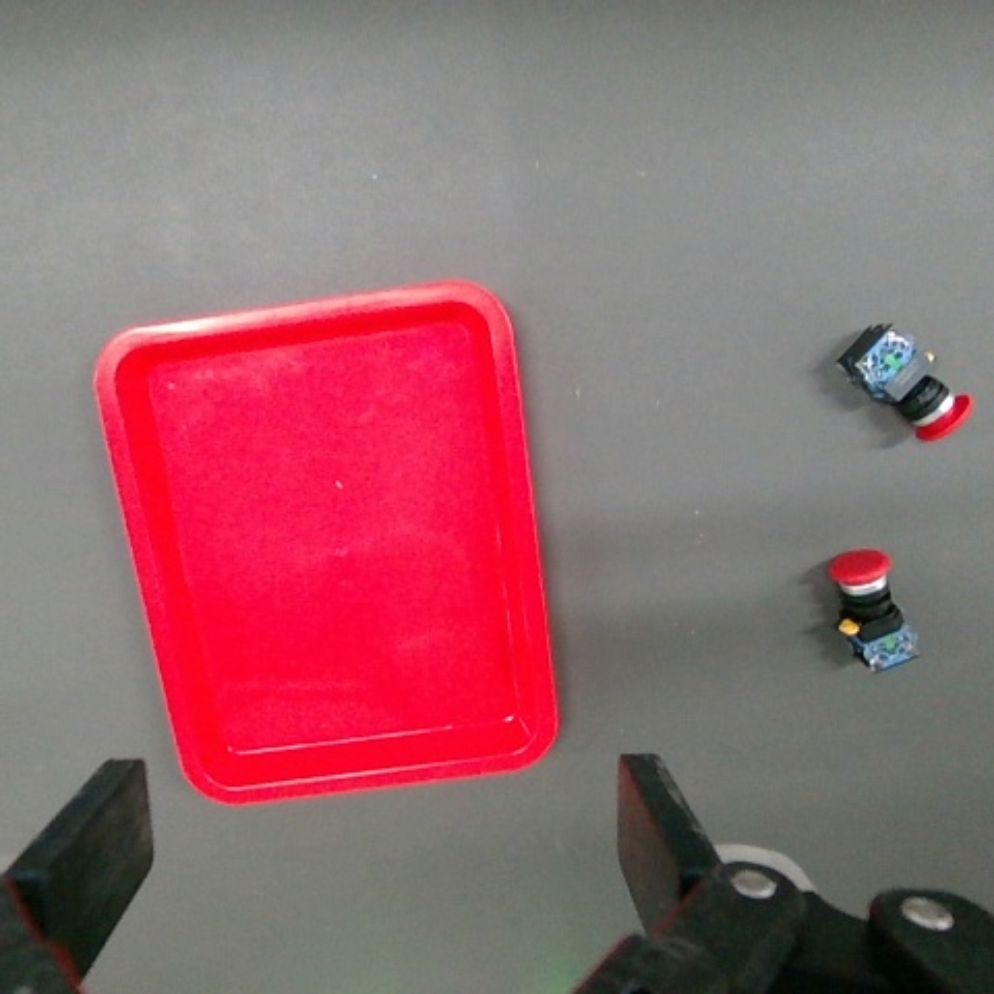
Q: What horizontal direction, left or right, takes the red tray at <322, 456> to the red-capped button at <856, 568> in this picture?
A: right
Q: Based on the photo, is the red tray at <322, 456> too wide to grip with fingers that open to 40cm?
A: No.
